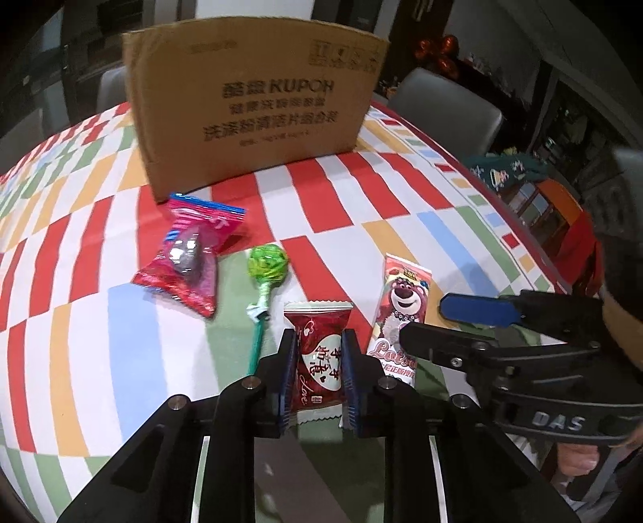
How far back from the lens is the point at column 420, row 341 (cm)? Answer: About 11.7 cm.
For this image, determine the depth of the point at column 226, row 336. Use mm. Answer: About 132 mm.
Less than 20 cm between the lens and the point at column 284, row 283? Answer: Yes.
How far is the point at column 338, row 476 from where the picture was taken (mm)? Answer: About 98 mm.
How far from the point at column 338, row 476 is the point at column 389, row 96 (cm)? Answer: About 247.0 cm.
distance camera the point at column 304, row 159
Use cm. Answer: About 24.7 cm.
